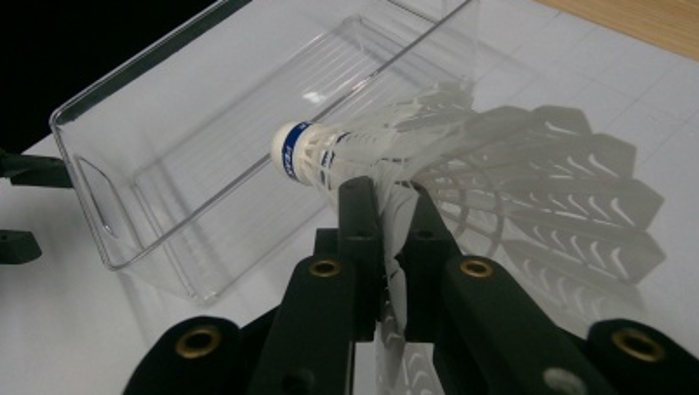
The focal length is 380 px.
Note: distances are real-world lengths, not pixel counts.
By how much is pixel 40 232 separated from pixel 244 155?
189 millimetres

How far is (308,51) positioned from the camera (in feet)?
1.15

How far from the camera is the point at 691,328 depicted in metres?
0.18

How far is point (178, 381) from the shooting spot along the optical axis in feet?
0.16

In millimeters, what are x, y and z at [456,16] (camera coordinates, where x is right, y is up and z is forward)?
(61, 102, 214)

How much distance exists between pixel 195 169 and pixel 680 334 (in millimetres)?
322

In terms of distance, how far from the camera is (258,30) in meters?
0.39

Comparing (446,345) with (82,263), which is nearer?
(446,345)

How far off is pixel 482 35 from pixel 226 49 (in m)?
0.24

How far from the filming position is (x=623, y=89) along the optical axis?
25.3 centimetres

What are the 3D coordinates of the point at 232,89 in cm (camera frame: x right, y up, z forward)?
(-10.8, 10.0, 35.0)

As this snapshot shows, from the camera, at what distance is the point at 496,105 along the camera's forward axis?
270 millimetres

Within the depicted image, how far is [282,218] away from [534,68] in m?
0.21

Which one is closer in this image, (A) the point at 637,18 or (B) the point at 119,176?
(A) the point at 637,18

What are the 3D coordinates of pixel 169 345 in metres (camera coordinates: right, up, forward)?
(-0.027, -0.022, 0.056)

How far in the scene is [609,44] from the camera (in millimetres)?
275

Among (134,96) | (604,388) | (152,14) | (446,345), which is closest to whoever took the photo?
(604,388)

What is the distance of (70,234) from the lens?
307 mm

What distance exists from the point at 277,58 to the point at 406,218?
12.29 inches

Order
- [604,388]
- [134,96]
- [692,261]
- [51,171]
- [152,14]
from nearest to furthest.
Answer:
[604,388], [692,261], [51,171], [134,96], [152,14]

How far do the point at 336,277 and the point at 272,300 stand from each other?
179 millimetres

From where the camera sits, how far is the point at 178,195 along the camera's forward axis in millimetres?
298

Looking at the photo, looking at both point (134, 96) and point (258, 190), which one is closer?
point (258, 190)
